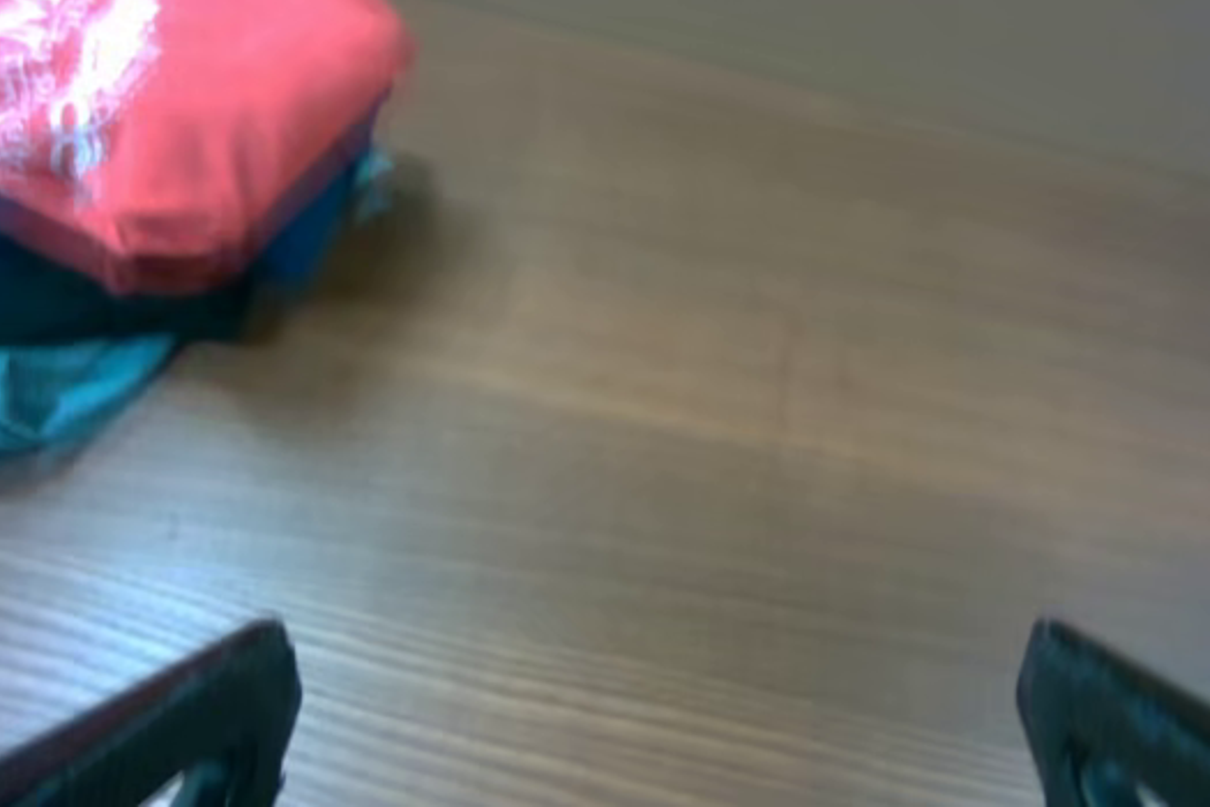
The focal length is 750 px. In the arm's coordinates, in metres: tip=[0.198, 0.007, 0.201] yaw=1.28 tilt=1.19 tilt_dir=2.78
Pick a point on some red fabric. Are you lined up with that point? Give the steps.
Red fabric: at (144, 100)
Going straight down, the gripper lands: below the picture
Error right in the picture ≈ -0.194 m
Error up in the picture ≈ 0.240 m
Picture right, in the arm's axes = (cos(yaw), sin(yaw)) = (cos(1.28), sin(1.28)) = (0.287, 0.958)
Picture up, in the arm's axes = (-sin(yaw), cos(yaw)) = (-0.958, 0.287)
Move = error right × picture right + error up × picture up = -0.194 × (0.287, 0.958) + 0.240 × (-0.958, 0.287) = (-0.286, -0.117) m
Goal = tip + move = (0.198, 0.007) + (-0.286, -0.117) = (-0.088, -0.110) m
Length of the move = √((-0.286)² + (-0.117)²) = 0.309 m
Lined up (within 0.02 m)? 0.309 ≥ 0.02, so no
